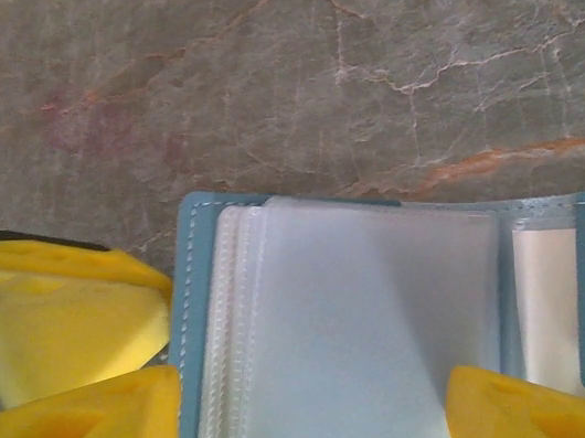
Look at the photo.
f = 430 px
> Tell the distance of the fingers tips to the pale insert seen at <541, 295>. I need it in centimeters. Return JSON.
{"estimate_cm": 5.6}
